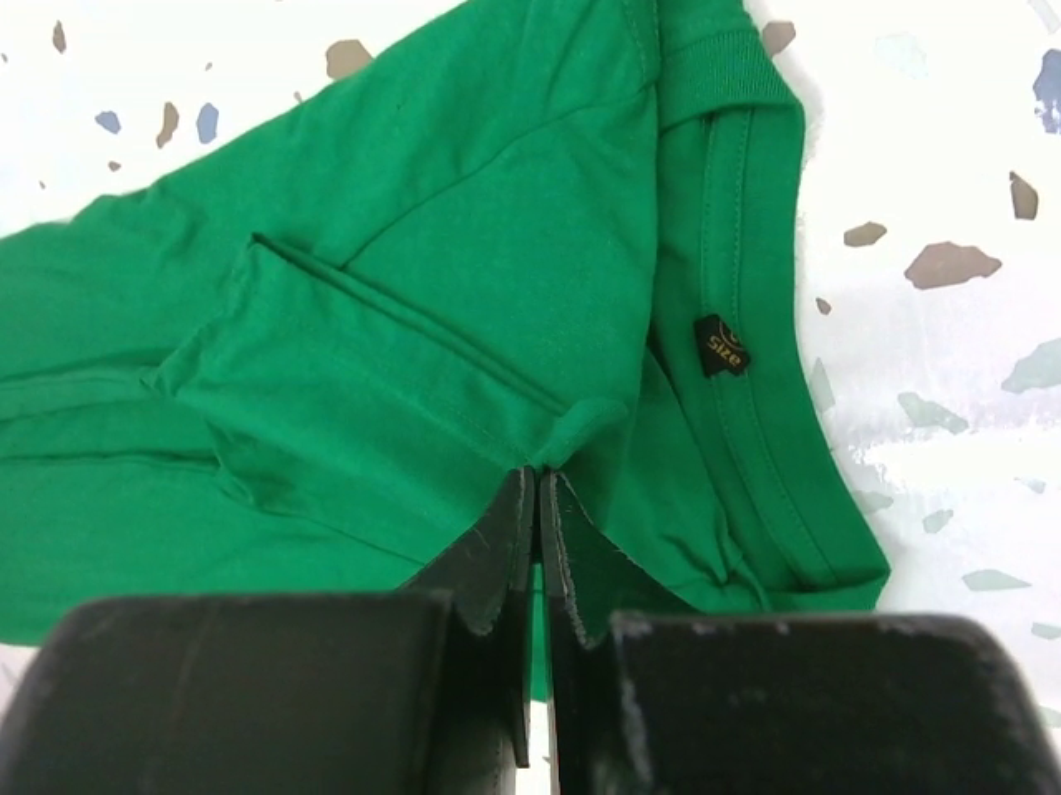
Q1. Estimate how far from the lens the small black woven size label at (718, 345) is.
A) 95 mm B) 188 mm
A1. B

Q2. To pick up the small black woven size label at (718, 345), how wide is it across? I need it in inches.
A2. 0.5 in.

